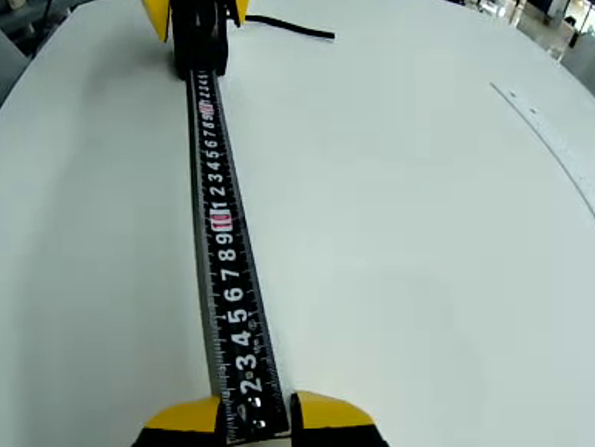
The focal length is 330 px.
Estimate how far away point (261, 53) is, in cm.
28.2
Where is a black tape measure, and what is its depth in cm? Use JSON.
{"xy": [238, 339], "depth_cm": 12.7}
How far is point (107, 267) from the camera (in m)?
0.16
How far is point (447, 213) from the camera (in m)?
0.19
